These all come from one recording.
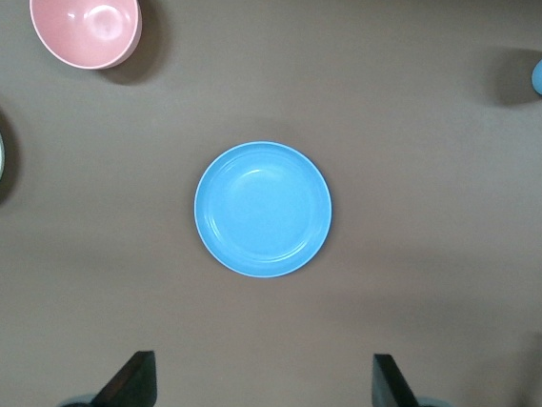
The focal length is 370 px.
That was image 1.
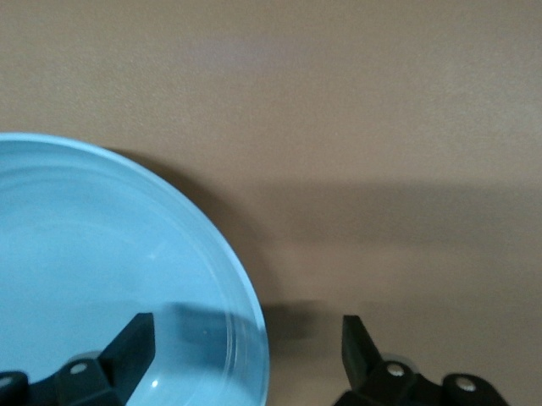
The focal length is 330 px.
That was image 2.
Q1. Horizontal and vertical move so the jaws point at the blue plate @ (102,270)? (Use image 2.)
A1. Left 2.8 inches; up 1.1 inches

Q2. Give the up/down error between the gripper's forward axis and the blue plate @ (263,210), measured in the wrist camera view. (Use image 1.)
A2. Up 1.6 inches

